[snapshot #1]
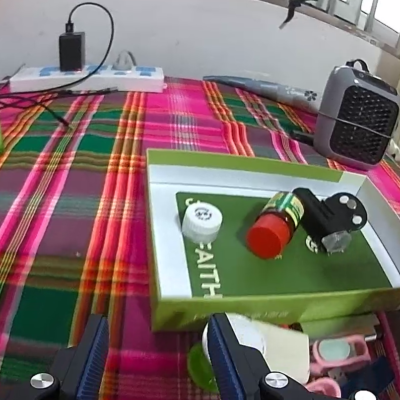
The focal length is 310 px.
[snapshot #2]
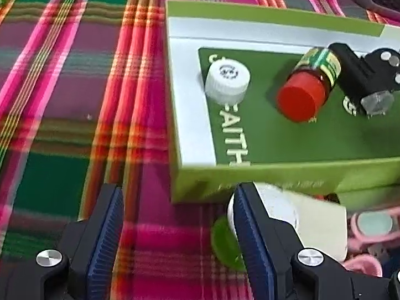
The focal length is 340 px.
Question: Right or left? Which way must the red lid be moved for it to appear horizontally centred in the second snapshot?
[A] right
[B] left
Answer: B

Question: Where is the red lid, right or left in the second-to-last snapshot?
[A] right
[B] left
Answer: A

